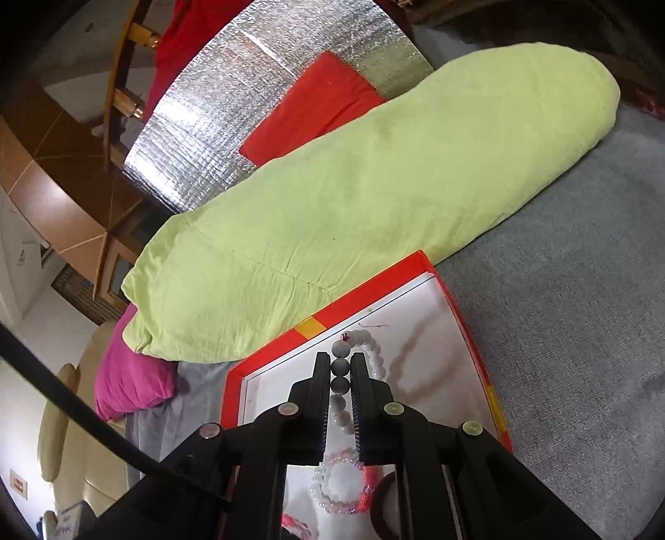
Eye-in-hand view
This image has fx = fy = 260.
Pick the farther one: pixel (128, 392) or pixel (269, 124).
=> pixel (269, 124)
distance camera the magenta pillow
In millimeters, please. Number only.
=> 435
